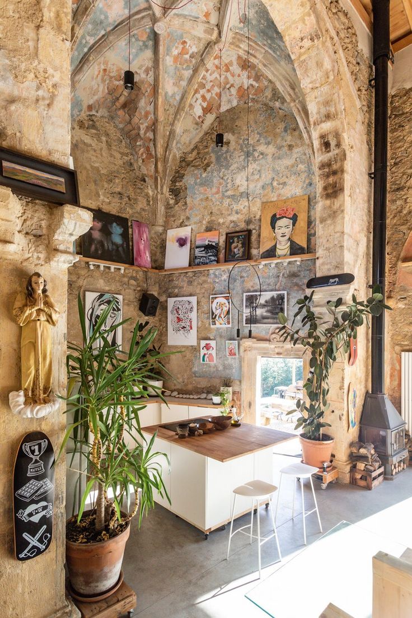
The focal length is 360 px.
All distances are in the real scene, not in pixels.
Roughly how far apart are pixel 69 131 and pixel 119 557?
2702mm

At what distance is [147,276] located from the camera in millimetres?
7156

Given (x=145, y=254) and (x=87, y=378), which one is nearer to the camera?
(x=87, y=378)

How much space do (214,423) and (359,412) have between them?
7.58 feet

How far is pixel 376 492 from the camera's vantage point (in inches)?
174

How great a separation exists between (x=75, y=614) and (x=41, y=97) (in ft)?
9.82

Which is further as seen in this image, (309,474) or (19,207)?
(309,474)

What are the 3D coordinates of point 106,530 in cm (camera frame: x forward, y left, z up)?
(238, 66, -146)

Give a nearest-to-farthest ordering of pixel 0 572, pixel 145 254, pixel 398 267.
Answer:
1. pixel 0 572
2. pixel 398 267
3. pixel 145 254

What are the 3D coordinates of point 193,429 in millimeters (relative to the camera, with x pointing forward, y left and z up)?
(3918, 131, -1305)

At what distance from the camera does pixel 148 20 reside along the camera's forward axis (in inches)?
212

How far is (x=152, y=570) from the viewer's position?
290 cm

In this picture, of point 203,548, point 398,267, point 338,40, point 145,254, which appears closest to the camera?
point 203,548

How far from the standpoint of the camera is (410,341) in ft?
18.6

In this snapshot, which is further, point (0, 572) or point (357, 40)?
point (357, 40)

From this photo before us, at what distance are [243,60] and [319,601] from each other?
22.7 feet

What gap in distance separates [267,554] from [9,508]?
2234mm

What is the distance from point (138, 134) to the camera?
691cm

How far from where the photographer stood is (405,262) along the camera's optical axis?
5617 mm

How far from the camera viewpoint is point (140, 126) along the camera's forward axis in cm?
683

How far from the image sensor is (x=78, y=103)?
604 centimetres

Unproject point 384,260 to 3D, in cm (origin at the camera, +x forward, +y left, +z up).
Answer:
(521, -258, 71)

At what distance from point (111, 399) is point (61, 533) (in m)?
0.82
